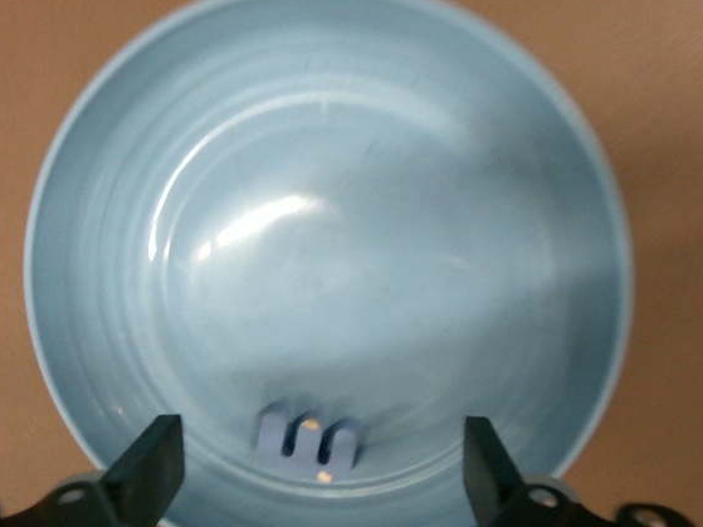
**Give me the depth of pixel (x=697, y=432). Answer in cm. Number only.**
17.8

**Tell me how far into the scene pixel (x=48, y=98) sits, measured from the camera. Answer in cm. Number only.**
18.3

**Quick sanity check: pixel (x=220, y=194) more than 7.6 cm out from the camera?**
yep

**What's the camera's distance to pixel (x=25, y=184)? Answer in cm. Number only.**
18.9

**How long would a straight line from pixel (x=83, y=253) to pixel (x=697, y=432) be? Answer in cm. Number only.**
23.4

